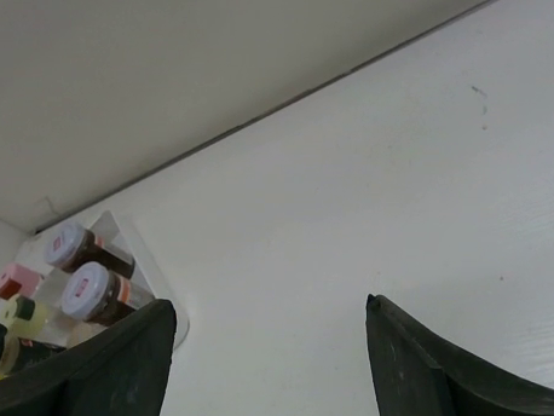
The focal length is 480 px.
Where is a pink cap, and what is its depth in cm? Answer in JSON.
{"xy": [19, 278], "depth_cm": 58.0}
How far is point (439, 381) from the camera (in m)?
0.081
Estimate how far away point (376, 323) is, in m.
0.132
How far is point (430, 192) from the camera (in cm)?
42.8
